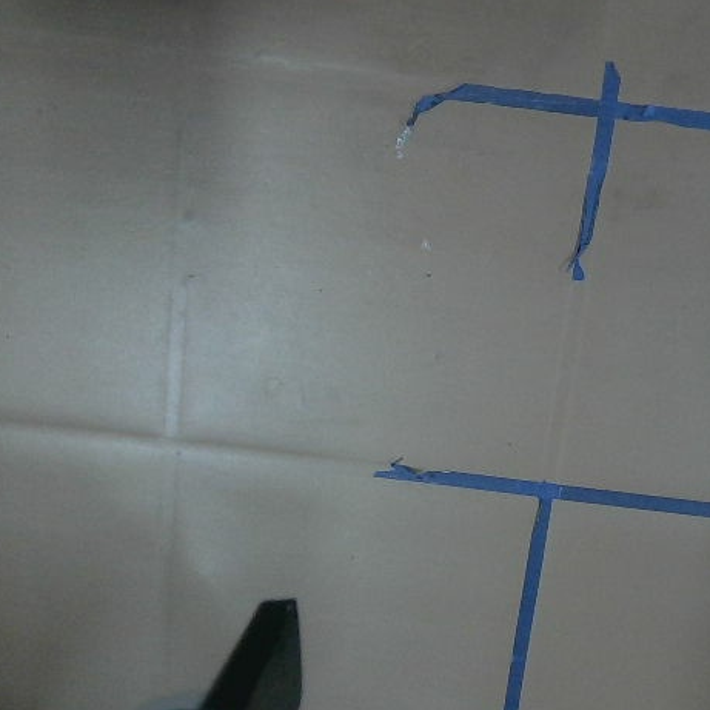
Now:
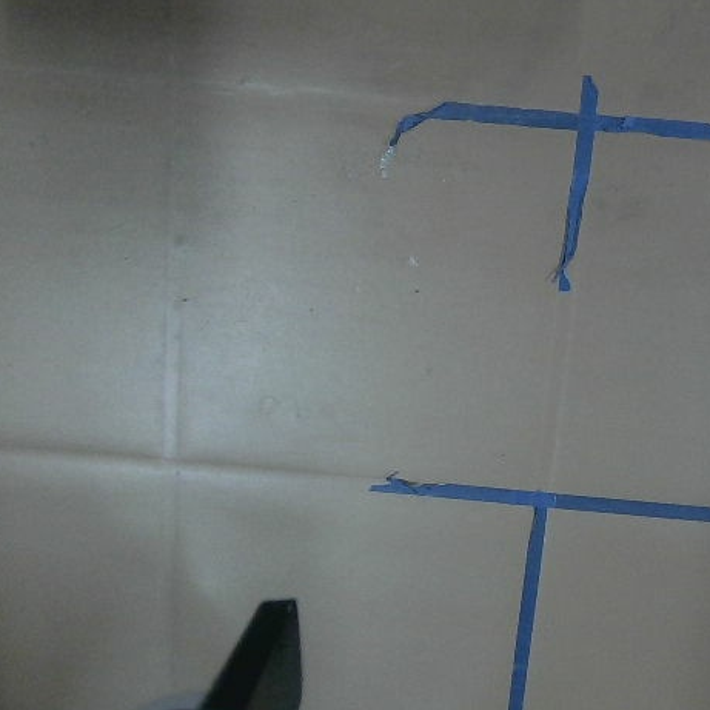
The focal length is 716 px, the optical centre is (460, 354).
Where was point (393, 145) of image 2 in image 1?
[410, 126]
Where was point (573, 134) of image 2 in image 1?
[593, 121]
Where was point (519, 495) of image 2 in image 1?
[524, 485]
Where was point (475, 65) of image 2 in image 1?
[496, 47]
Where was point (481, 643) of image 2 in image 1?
[480, 633]
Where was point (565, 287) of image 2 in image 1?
[579, 276]
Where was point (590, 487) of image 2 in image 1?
[596, 479]
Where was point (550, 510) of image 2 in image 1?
[555, 501]
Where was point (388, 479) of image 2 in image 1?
[393, 465]
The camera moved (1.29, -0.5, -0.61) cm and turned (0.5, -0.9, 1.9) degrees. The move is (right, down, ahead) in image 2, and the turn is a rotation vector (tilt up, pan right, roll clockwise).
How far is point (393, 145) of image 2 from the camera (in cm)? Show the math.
Same point in image 1: (410, 126)
Lens distortion: small
With the camera's turn undone = (410, 126) rotated by (-0.5, 0.9, -1.9) degrees = (414, 135)
Parallax in x = 414 - 393 = 21 px
Pixels from centre = 414 - 460 = -46 px
Depth = (focal length · move right - pixels from centre · move ahead) / parallax = (716 · 1.29 - (-46) · (-0.61)) / 21 = (923.64 - 28.06) / 21 = 895.58 / 21 = 42.6 cm
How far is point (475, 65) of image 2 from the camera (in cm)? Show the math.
Same point in image 1: (496, 47)
Lens distortion: small
With the camera's turn undone = (496, 47) rotated by (-0.5, 0.9, -1.9) degrees = (497, 53)
Parallax in x = 497 - 475 = 22 px
Pixels from centre = 497 - 460 = 37 px
Depth = (focal length · move right - pixels from centre · move ahead) / parallax = (716 · 1.29 - 37 · (-0.61)) / 22 = (923.64 - (-22.57)) / 22 = 946.21 / 22 = 43.0 cm
